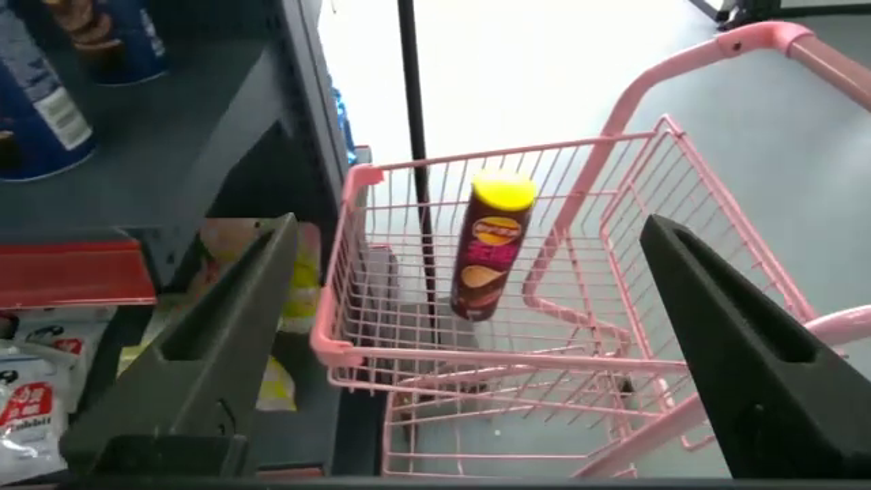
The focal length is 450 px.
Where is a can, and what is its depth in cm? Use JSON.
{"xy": [504, 191], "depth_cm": 42.9}
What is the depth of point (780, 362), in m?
0.072
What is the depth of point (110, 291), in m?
0.265
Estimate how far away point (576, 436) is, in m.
0.918
